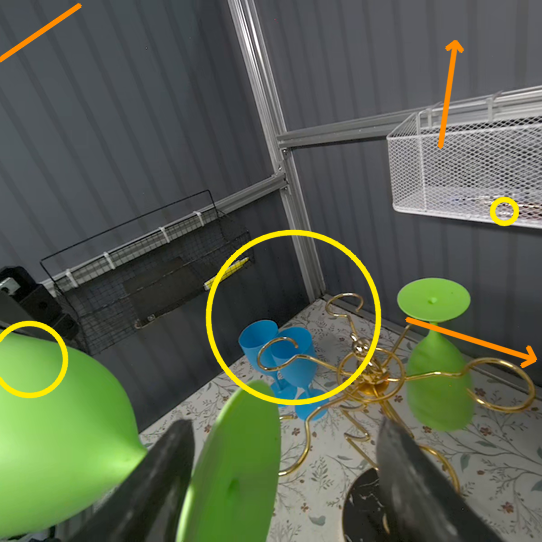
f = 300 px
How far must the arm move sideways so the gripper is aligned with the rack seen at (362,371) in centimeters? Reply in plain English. Just about 8 cm right.
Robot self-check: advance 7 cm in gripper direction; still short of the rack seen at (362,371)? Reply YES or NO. YES
